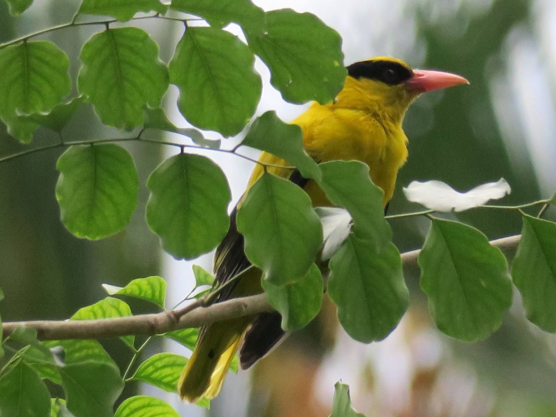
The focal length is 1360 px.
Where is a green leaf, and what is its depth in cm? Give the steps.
Position in the image: (464, 280)
Edges: (444, 219), (484, 338)
Size in pixels = sqrt((484 - 444)^2 + (338 - 219)^2) = 126 px
True size ≈ 6.5 cm
Distance = focal length * true size / size in pixels = 1360 * 6.5 / 126 = 70.2 cm
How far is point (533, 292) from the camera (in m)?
0.707
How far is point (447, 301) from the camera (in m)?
0.702
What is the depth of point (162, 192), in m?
0.706
